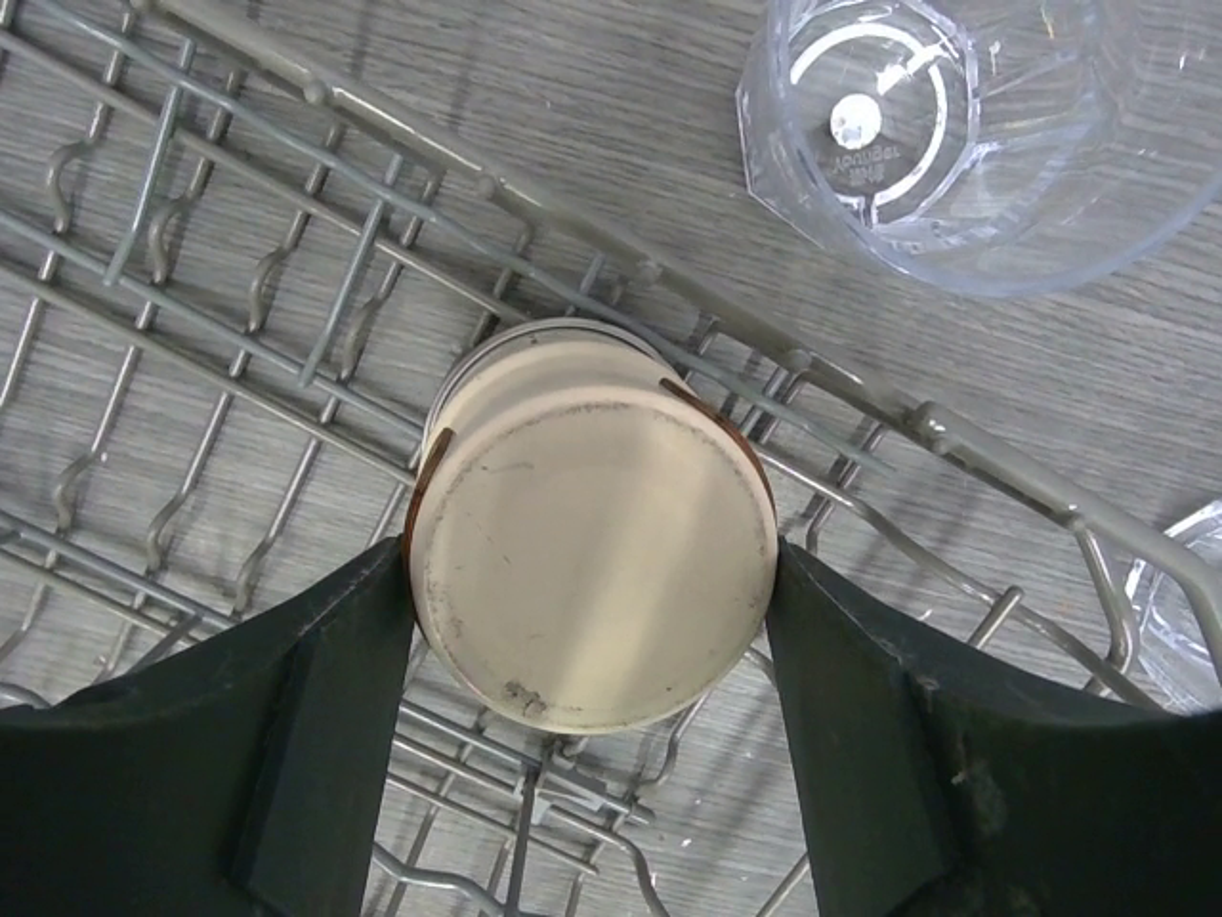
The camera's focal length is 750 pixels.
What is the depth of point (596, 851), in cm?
26.5
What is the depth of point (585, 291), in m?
0.211
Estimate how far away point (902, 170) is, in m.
0.203
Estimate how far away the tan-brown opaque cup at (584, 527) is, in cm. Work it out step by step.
Real size: about 6.3 cm
Edges: (447, 664), (704, 408)
Size in the image = sqrt((704 - 447)^2 + (664 - 408)^2) = 363 px
Distance = focal length * real size / size in the image = 750 * 6.3 / 363 = 13.0 cm
